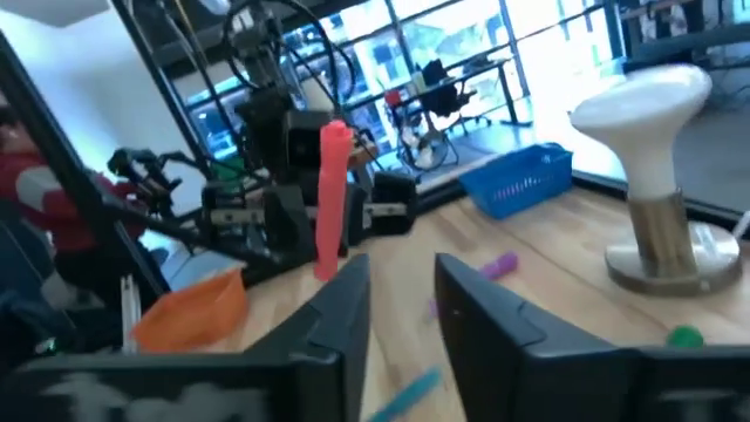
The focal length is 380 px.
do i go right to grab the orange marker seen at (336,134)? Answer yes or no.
no

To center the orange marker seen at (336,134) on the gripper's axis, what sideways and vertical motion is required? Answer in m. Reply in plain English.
The in-plane displacement from the gripper axis to the orange marker seen at (336,134) amounts to 0.027 m to the left and 0.026 m up.

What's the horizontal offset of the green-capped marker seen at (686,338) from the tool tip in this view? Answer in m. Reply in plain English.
Measured sideways from the fingers, the position of the green-capped marker seen at (686,338) is 0.208 m to the right.

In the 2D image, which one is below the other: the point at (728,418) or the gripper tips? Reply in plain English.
The point at (728,418) appears below the gripper tips in the 2D image.

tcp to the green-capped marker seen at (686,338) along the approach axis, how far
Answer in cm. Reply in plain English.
Measured along the approach axis, the fingertips are short of the green-capped marker seen at (686,338) by 11.9 cm.

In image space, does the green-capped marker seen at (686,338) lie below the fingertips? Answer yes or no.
Yes.

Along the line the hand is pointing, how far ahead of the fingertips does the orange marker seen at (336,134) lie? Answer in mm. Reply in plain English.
In the gripper's forward direction, the gap from the tips to the orange marker seen at (336,134) measures 80 mm.

